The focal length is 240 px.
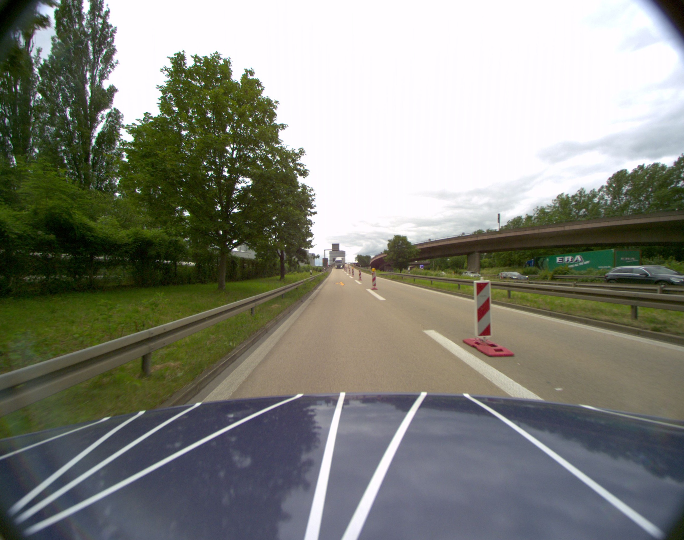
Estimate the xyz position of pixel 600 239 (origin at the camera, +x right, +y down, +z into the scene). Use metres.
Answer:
(40.49, -5.29, 37.83)

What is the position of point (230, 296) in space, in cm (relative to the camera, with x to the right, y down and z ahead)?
(-561, 120, 1196)

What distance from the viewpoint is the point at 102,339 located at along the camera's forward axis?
16.9 ft

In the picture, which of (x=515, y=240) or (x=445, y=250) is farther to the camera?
(x=445, y=250)

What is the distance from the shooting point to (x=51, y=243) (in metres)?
8.22

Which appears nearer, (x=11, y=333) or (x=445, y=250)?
(x=11, y=333)

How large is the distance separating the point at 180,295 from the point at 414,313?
10346mm

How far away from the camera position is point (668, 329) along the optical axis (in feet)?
16.8

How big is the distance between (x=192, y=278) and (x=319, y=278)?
11971 millimetres

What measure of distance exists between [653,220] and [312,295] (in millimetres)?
47760

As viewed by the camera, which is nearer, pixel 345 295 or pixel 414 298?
pixel 414 298

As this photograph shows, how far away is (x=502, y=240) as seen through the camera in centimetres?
4476

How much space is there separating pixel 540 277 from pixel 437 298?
83.7 feet

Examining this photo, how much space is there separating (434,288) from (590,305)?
9.76 m

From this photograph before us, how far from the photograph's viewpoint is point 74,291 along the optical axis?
9599 millimetres

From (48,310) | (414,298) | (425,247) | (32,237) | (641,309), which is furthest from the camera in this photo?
(425,247)

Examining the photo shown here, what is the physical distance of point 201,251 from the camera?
755 inches

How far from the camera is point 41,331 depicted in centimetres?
519

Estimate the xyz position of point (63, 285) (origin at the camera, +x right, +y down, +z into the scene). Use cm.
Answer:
(-1068, 48, 916)

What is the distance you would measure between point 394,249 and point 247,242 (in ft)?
109

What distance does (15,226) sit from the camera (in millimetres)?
7748

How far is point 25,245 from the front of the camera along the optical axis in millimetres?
7851

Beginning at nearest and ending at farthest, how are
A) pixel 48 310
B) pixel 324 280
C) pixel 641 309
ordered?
pixel 641 309
pixel 48 310
pixel 324 280
